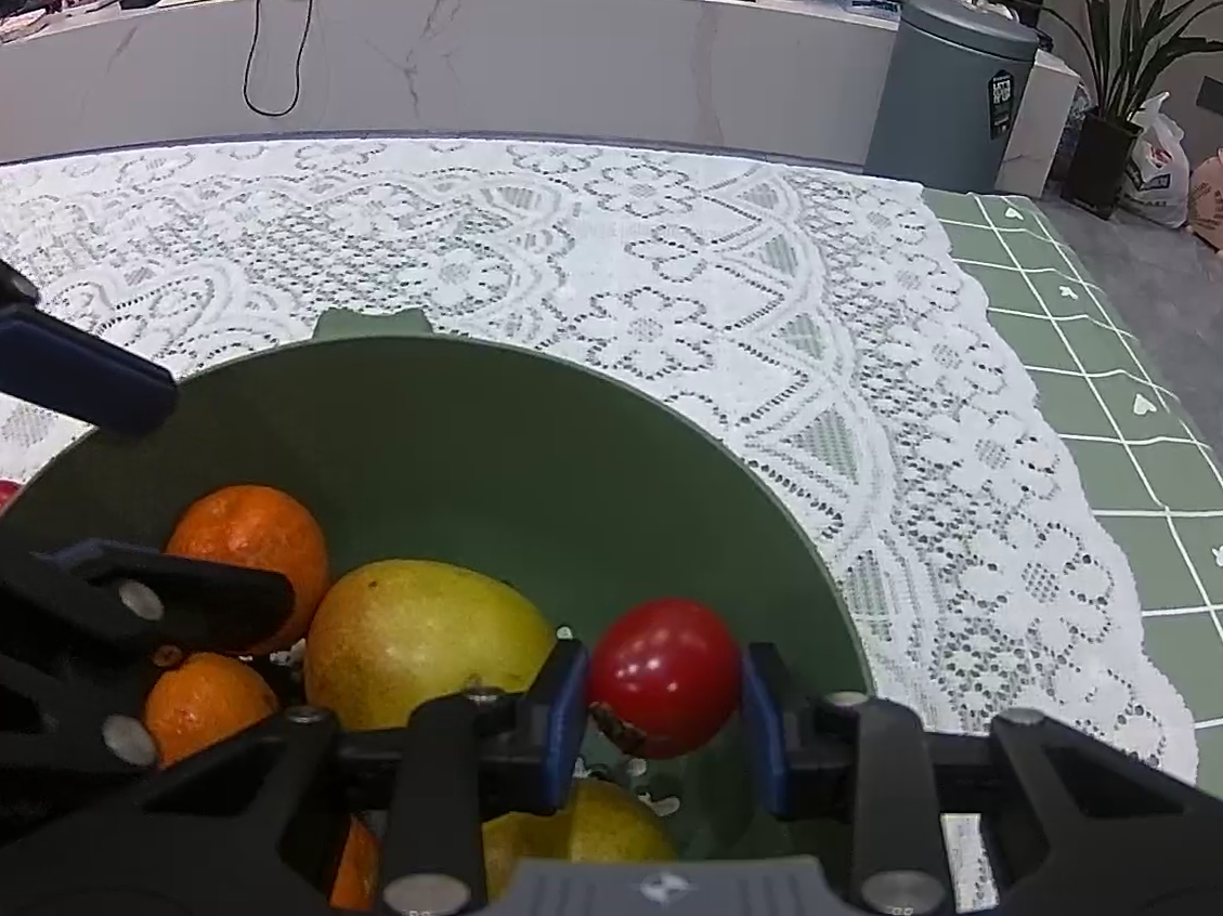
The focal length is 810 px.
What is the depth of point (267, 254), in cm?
36.8
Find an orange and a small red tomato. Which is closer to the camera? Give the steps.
Orange: at (248, 524), depth ≈ 17.6 cm
Small red tomato: at (664, 670), depth ≈ 13.7 cm
Depths: 13.7 < 17.6
Answer: small red tomato
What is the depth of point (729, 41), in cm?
134.5
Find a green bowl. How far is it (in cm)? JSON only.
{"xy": [519, 466], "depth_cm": 20.5}
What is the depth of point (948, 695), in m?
0.233
